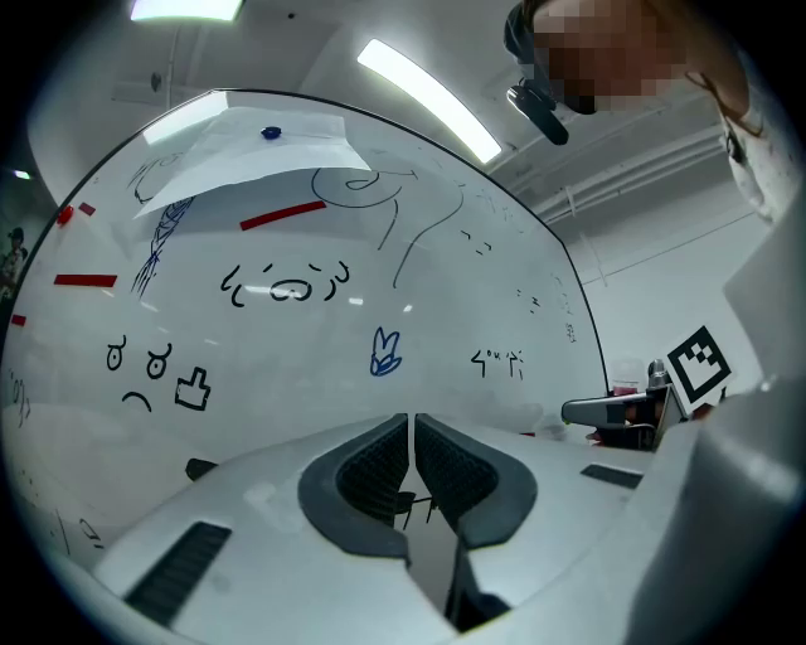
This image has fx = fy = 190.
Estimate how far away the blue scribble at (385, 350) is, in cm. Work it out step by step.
True size ≈ 2.9 cm
Endpoints: (385, 335), (385, 374)
Apparent size = 374 − 335 = 39 px
Distance = focal length × true size ÷ apparent size = 190 × 2.9 ÷ 39 = 14.1 cm
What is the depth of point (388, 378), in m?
0.135
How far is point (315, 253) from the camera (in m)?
0.142
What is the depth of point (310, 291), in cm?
13.1
